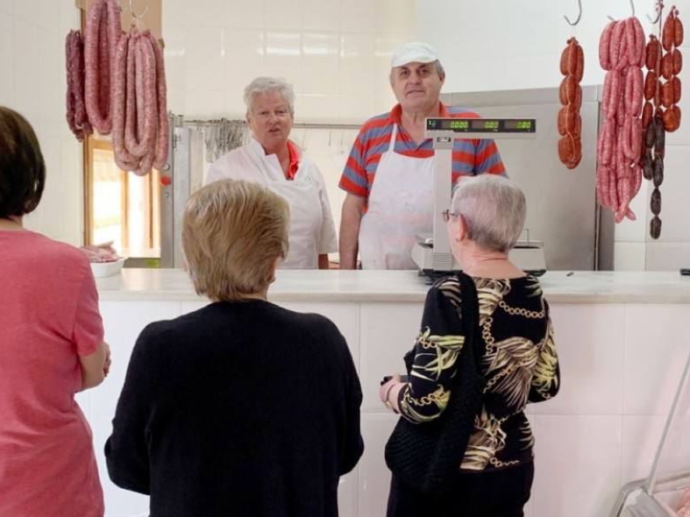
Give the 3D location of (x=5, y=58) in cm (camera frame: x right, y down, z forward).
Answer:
(-146, -86, 344)

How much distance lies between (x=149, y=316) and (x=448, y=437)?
1205mm

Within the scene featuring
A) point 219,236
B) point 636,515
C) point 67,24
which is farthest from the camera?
point 67,24

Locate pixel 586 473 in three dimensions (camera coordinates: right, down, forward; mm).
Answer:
(866, 770, 2850)

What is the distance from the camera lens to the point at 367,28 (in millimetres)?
6628

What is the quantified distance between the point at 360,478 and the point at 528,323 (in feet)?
3.37

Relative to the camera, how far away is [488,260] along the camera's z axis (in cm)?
217

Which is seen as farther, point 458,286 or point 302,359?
point 458,286

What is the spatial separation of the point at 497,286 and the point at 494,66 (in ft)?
11.9

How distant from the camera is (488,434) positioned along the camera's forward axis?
2.13 meters

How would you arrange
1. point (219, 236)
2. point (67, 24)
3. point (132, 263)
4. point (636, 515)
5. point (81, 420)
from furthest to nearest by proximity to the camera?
point (132, 263) > point (67, 24) > point (636, 515) > point (81, 420) > point (219, 236)

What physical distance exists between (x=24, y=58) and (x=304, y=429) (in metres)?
2.74

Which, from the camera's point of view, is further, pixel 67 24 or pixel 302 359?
pixel 67 24

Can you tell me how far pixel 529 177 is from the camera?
5112 millimetres

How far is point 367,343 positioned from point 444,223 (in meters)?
0.52

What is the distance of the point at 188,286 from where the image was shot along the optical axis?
2.89m

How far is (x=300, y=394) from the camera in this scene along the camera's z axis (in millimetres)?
1666

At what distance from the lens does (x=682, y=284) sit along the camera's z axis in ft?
9.98

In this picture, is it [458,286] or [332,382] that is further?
[458,286]

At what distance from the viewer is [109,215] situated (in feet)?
20.5

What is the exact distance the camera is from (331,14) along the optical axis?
6.58 m

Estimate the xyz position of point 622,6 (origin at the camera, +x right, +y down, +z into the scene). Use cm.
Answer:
(171, -155, 490)

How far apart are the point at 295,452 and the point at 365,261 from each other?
263cm
